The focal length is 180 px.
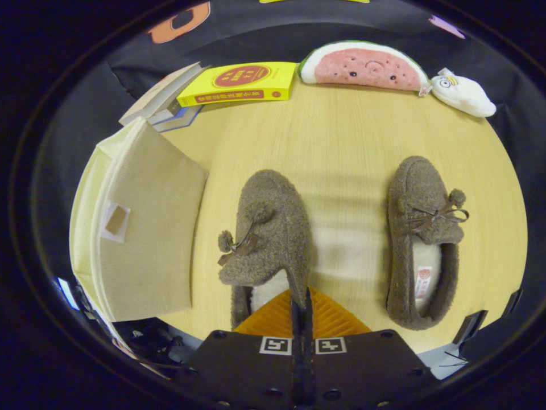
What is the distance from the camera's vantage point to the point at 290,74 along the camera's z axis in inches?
12.11

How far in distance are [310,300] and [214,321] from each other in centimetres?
19.1

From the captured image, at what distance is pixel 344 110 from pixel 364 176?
17.5 centimetres

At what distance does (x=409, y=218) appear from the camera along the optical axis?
0.14 m

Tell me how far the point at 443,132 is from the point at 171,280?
0.57 meters

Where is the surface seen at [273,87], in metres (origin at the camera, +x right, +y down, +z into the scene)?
(-0.014, -0.269, 0.295)

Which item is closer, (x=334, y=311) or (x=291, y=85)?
(x=334, y=311)

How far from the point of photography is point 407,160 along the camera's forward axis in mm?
177

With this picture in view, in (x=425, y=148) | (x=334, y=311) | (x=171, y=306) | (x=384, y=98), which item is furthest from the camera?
(x=384, y=98)

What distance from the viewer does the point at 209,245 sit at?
0.25 metres

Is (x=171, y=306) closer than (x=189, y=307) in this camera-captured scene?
Yes

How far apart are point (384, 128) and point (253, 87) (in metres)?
0.27

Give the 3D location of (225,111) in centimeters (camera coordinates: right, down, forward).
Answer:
(-12.2, -24.5, 36.6)

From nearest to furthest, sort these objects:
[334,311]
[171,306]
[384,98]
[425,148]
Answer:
1. [334,311]
2. [171,306]
3. [425,148]
4. [384,98]

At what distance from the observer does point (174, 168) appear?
0.724 ft

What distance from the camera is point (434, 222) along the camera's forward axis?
12.2 centimetres

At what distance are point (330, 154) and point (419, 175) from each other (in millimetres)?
135

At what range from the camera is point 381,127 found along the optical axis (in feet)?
0.84

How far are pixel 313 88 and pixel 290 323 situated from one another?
18.39 inches

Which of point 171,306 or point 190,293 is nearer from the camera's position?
point 171,306

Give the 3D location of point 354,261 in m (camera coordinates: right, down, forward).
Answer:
(0.093, 0.076, 0.190)

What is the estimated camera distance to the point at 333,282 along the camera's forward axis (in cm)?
18.7

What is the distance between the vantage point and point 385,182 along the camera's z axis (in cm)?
21.7
